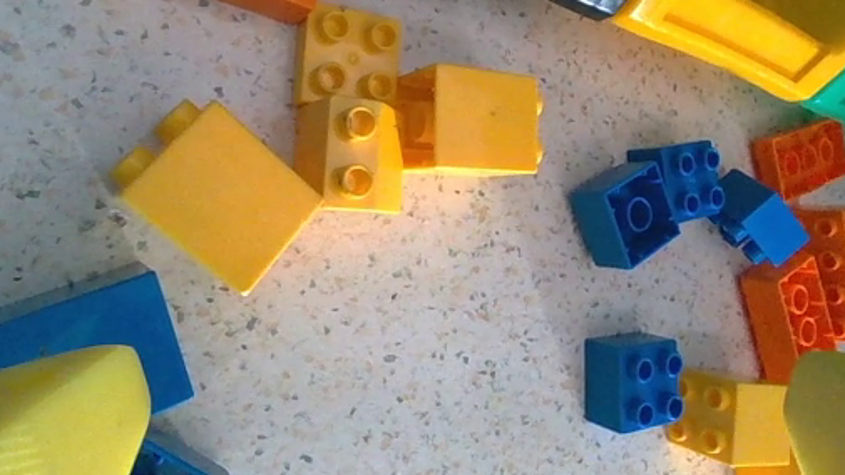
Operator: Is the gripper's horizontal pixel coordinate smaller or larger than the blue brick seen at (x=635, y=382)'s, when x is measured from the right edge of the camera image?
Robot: larger
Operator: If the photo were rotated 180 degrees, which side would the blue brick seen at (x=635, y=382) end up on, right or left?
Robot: left
